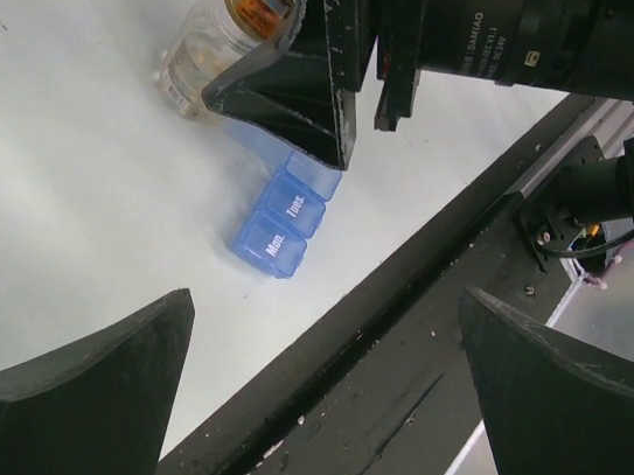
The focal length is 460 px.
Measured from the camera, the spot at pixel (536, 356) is 9 cm away.
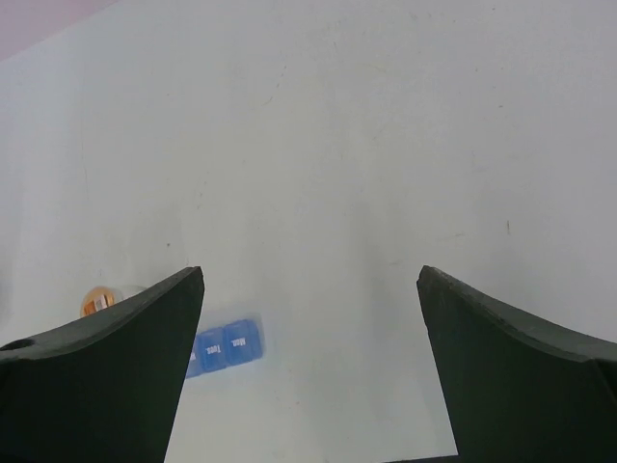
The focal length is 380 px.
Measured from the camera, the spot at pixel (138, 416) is 10 cm away.
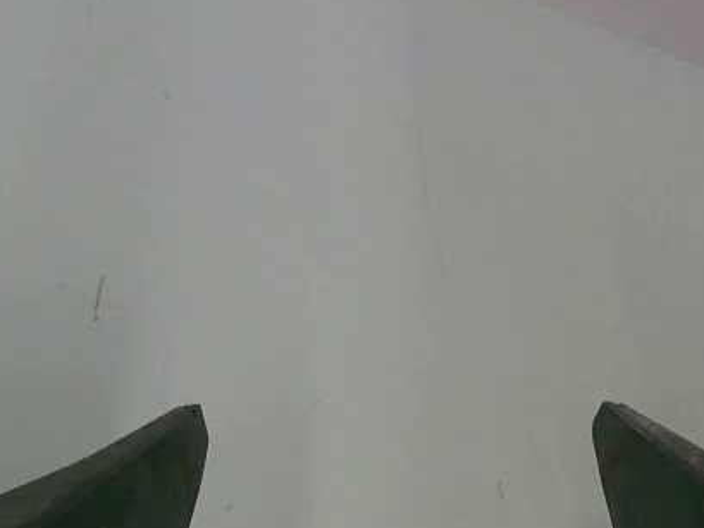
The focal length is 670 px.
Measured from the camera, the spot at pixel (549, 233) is 49 cm away.
